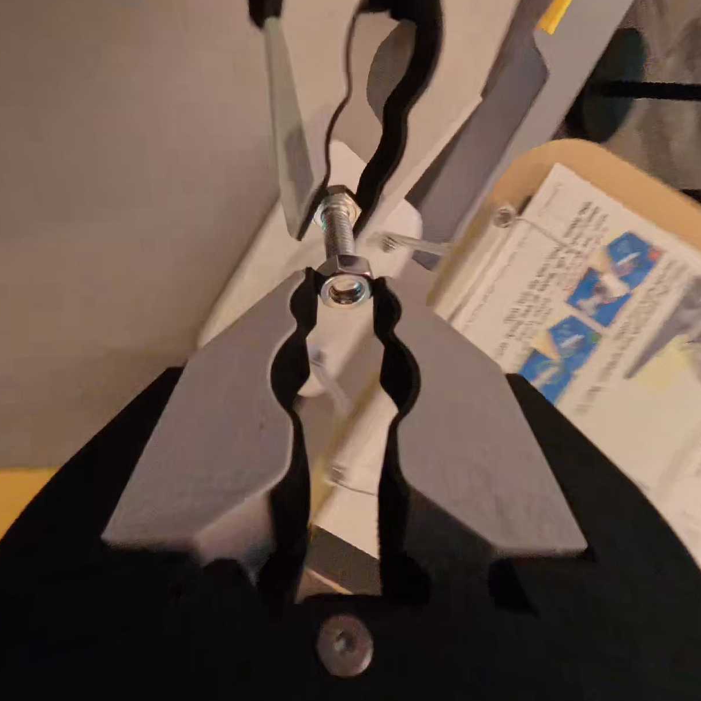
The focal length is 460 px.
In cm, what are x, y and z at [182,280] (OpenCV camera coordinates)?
(-13.4, -5.8, 36.3)

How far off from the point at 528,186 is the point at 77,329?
12.89 inches

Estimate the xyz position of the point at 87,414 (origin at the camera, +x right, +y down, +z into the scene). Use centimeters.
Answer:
(-20.9, 4.8, 36.9)

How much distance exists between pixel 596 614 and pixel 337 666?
32 mm

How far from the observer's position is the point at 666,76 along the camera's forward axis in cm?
194.7

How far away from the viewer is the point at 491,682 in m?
0.05

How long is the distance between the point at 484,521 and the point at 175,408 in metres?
0.06

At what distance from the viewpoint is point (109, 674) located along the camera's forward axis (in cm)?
4.9

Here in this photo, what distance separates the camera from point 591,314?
0.30m

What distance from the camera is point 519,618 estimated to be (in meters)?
0.05

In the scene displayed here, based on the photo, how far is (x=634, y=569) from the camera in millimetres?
63

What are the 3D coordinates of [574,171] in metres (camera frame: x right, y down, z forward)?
(0.143, -0.117, 0.294)

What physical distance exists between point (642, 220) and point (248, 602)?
0.33m

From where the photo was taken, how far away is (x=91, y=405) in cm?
36.7

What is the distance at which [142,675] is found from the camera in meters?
0.05

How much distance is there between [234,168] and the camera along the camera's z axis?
346 mm
